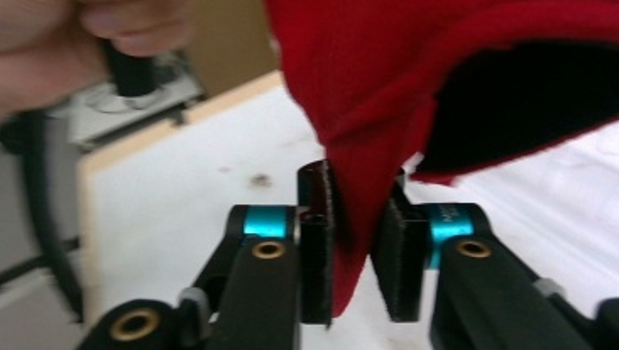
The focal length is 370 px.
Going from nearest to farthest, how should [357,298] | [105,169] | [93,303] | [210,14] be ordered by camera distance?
[357,298] → [93,303] → [105,169] → [210,14]

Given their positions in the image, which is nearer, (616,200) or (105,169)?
(616,200)

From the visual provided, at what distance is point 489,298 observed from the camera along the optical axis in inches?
2.12

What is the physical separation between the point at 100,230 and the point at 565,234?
41.5 cm

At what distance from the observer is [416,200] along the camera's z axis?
0.316 metres

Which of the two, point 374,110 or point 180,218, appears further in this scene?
point 180,218

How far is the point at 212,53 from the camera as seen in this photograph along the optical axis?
5.889 feet

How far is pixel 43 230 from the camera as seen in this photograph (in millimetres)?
249

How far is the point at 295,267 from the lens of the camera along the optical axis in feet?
0.208

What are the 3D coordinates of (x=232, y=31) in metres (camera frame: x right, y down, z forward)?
(-0.371, -0.695, 1.774)

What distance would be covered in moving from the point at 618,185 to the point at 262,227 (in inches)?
12.69

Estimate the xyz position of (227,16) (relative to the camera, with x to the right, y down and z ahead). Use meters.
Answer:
(-0.387, -0.750, 1.731)

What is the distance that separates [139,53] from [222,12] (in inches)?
68.22

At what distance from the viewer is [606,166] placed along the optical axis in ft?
0.988

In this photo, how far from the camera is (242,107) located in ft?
1.692

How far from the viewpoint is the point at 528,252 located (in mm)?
258

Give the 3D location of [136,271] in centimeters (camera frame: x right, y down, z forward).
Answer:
(-15.3, 8.5, 32.3)

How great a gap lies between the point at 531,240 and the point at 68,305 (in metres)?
0.368

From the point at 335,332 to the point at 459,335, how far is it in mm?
195

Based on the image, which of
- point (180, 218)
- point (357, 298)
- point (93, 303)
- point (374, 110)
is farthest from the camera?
point (180, 218)

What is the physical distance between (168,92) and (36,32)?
2.040 meters

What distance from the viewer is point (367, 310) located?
25.1cm

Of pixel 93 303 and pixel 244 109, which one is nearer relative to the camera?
pixel 93 303
